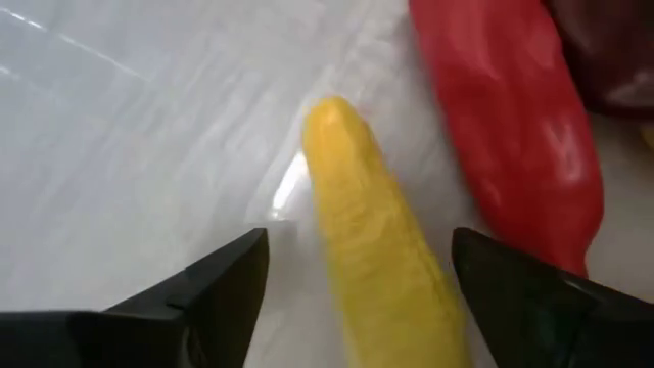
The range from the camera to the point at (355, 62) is 0.15 m.
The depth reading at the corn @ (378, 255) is 0.12 m.
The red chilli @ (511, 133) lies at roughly 0.11 m from the camera.
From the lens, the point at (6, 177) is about 0.15 m away.
